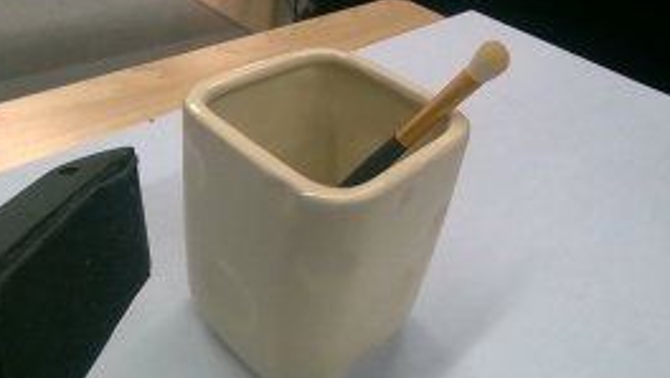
How far away from the viewer does the brush seen at column 430, row 115 sit? I need it in centimeters. Number only. 20.2
So how far away from us is the point at column 214, row 176 in this picture? I need it in centimeters. Number only. 18.4
Depth difference? the point at column 600, row 21 vs. the point at column 374, row 166. I need it in centimeters. Number only. 77.4
How far away from the viewer does the point at column 630, row 191 sit? I need it in centimeters. Number only. 37.0
depth from camera for the point at column 381, row 8
I need it in centimeters. Number only. 62.4
How much is the distance from the brush seen at column 430, row 115 to the point at column 194, row 361? I need it in centimeters. Number only. 13.8
